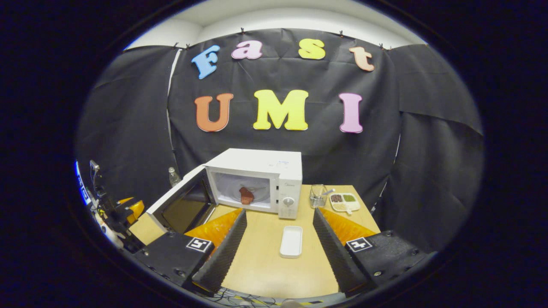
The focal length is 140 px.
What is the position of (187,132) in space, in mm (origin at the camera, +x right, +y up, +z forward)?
(-645, 204, 832)

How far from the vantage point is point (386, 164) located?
0.812 meters

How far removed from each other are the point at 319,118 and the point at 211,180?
29.16 inches

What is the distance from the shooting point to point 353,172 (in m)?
0.887

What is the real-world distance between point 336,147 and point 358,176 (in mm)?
323

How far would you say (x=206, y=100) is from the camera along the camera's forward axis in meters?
0.788

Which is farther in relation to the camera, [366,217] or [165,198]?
[366,217]

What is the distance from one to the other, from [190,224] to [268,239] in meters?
0.303

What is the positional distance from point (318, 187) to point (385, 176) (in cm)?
69.7

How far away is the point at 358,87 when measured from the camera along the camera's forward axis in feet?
2.240

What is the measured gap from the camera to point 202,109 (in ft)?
2.663

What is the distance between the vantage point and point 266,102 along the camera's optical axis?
32.98 inches

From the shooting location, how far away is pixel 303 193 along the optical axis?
2.484 feet

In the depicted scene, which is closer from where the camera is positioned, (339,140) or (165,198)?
(165,198)

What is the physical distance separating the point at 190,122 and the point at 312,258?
1.118 m

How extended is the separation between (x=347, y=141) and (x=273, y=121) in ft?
1.700

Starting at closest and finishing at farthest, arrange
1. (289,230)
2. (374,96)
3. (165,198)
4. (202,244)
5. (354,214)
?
(202,244) → (165,198) → (289,230) → (354,214) → (374,96)

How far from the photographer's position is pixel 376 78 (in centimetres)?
60.1

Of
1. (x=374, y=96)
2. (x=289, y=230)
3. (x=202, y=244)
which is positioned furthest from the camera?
(x=374, y=96)

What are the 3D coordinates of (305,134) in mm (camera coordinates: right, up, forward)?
(193, 173, 865)

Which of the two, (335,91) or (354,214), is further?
(335,91)

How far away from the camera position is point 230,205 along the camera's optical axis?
0.607 meters

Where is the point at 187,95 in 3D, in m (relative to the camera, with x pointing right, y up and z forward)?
(-0.604, 0.480, 0.696)
